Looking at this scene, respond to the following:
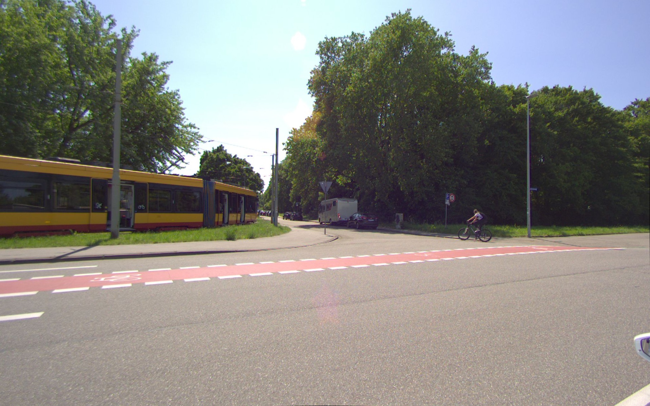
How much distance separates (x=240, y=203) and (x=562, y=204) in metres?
39.2

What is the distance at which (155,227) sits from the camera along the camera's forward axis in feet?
60.8

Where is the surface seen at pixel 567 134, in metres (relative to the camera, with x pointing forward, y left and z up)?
(36.32, -26.21, 7.47)

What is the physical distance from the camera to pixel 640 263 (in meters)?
9.94

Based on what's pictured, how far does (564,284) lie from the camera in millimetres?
6730

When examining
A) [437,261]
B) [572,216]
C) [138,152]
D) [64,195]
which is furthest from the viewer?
[572,216]

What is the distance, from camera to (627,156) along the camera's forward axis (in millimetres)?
43146

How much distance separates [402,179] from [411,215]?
3.81m

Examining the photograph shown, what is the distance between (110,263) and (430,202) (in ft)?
97.1

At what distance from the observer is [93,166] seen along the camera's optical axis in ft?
51.5

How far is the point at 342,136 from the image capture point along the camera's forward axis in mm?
34058

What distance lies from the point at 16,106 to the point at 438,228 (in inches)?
1220

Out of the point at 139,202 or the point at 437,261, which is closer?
the point at 437,261

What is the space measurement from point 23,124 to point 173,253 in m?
22.6

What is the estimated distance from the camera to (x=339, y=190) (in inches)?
2009

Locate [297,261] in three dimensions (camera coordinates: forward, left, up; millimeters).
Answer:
(8978, 819, -1455)

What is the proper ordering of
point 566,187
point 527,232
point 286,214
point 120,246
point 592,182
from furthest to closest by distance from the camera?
point 286,214 > point 592,182 > point 566,187 > point 527,232 > point 120,246

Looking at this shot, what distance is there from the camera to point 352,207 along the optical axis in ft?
113

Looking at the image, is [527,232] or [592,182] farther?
[592,182]

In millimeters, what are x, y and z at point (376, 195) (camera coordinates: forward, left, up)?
(34677, -5099, 1007)

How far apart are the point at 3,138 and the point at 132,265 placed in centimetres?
2567

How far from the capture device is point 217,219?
23178 millimetres
